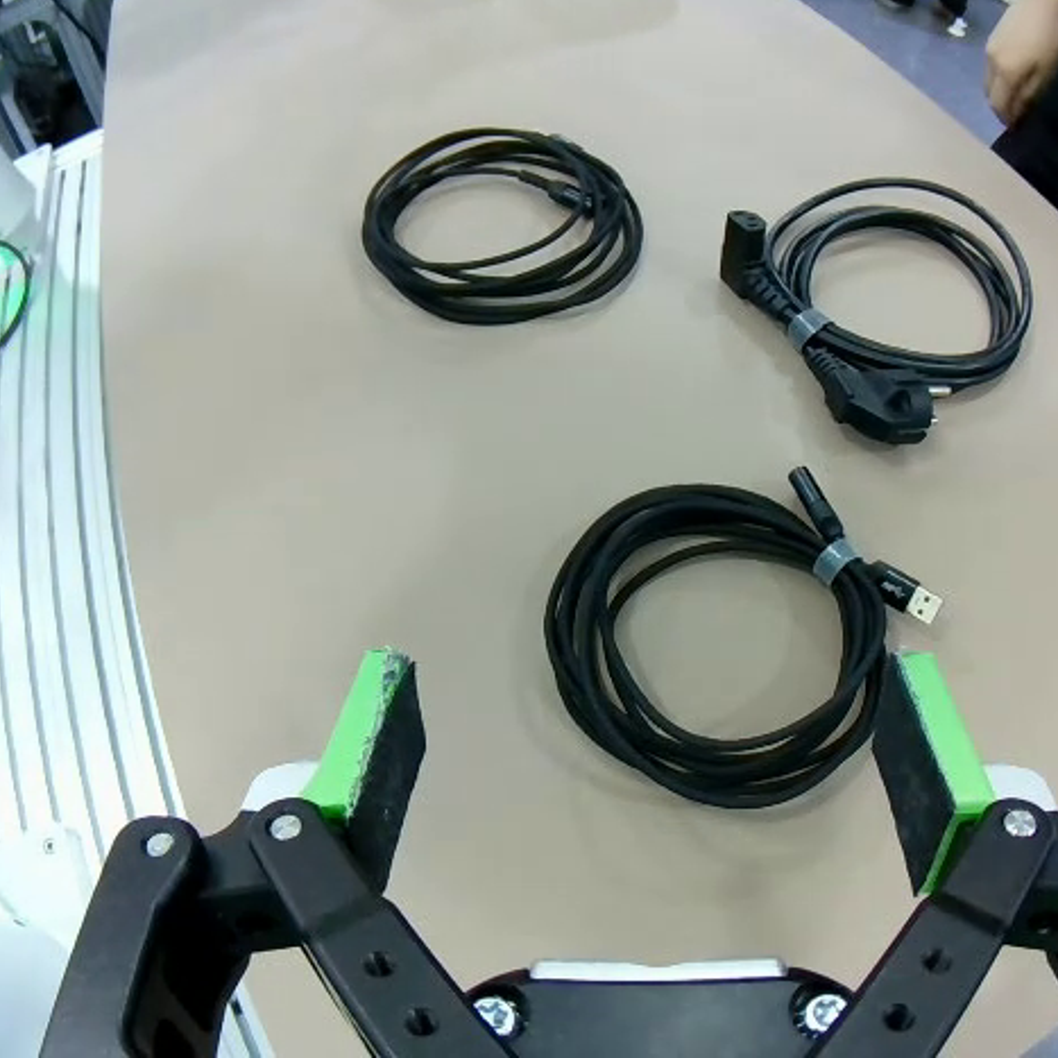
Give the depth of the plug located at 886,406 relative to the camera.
~35.7 cm
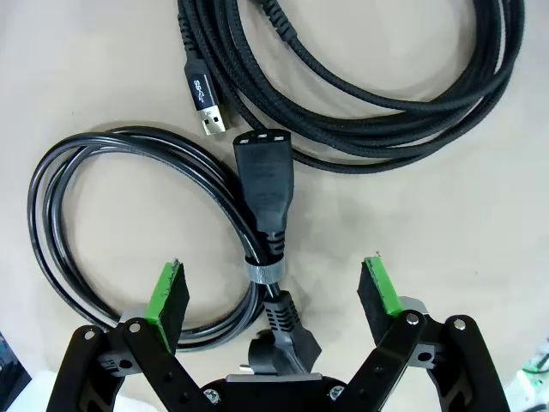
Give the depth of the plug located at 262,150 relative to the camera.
~11.8 cm
